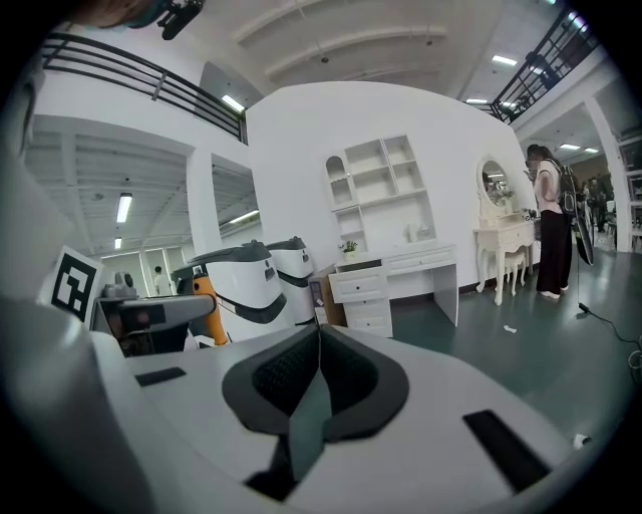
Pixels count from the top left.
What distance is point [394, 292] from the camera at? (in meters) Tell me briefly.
Close to 1.73 metres.
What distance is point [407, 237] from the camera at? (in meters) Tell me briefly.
Close to 1.58 metres.
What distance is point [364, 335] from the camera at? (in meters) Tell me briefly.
Close to 0.09 metres.
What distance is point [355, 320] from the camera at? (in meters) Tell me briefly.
Close to 1.29 metres.
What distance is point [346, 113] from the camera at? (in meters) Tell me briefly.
Close to 1.54 metres.
